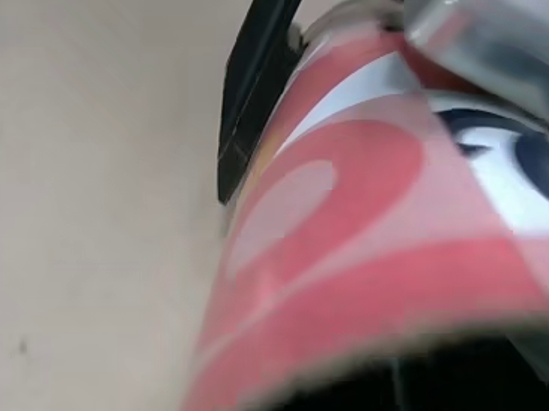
which one is more distant the spot at pixel (519,227) or the spot at pixel (123,271)
Return JSON.
=> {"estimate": "spot at pixel (123,271)"}
which one is more distant the spot at pixel (389,342) or the spot at pixel (12,295)
Return JSON.
=> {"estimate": "spot at pixel (12,295)"}
which one is more distant the spot at pixel (259,0) or the spot at pixel (316,214)
Return JSON.
=> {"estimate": "spot at pixel (259,0)"}
